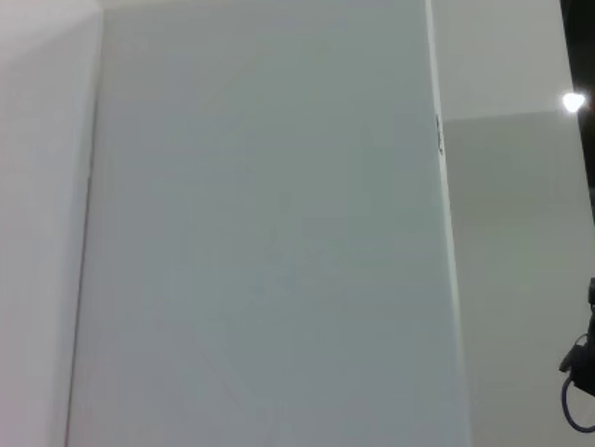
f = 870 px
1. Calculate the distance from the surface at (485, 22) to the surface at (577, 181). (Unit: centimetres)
48.5cm
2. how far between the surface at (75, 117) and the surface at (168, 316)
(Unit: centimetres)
25.6cm
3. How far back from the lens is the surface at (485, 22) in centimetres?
216.9cm
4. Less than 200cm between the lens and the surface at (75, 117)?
yes
